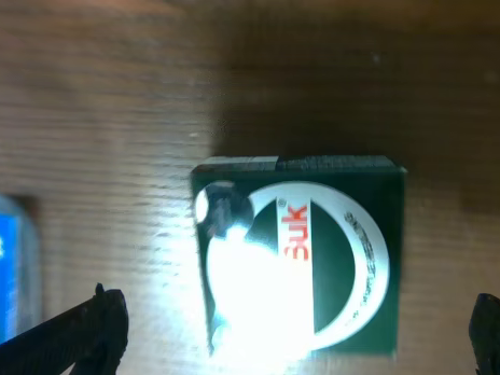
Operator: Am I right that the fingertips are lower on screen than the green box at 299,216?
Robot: Yes.
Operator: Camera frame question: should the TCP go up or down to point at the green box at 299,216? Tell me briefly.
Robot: Up, in the image.
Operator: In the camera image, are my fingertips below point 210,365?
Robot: No.
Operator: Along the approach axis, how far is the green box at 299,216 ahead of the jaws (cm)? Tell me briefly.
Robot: About 1.4 cm.
